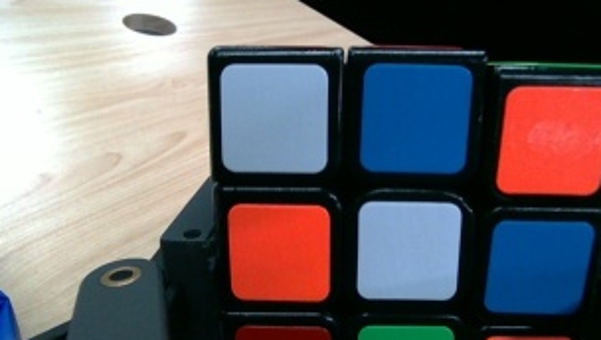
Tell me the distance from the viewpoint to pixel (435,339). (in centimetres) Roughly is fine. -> The depth is 7 centimetres.
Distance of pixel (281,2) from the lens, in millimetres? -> Looks like 592 millimetres.
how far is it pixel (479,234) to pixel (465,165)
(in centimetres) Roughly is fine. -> 1 centimetre
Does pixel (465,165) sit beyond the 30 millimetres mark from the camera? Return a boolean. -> true
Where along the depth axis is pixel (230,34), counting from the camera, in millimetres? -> 472 millimetres.
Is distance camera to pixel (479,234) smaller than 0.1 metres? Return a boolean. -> true
